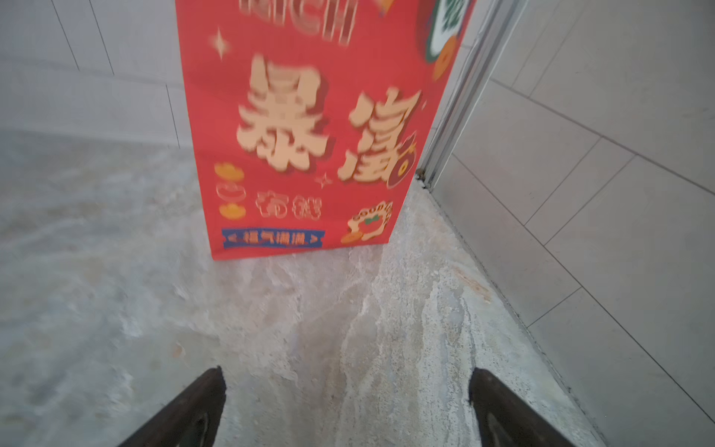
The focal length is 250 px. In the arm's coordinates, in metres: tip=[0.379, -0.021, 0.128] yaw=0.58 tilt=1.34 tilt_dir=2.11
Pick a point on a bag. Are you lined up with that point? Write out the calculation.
Bag: at (316, 81)
Going straight down, the gripper lands: below the picture
Error right in the picture ≈ -0.030 m
Error up in the picture ≈ 0.155 m
Picture right, in the arm's axes = (cos(yaw), sin(yaw)) = (cos(0.58), sin(0.58)) = (0.836, 0.548)
Picture up, in the arm's axes = (-sin(yaw), cos(yaw)) = (-0.548, 0.836)
Move = error right * picture right + error up * picture up = -0.030 * (0.836, 0.548) + 0.155 * (-0.548, 0.836) = (-0.110, 0.113) m
New position = tip + move = (0.379, -0.021) + (-0.110, 0.113) = (0.269, 0.092) m
Length of the move = sqrt((-0.110)^2 + 0.113^2) = 0.158 m
Lined up (within 0.02 m)? 0.158 >= 0.02, so no
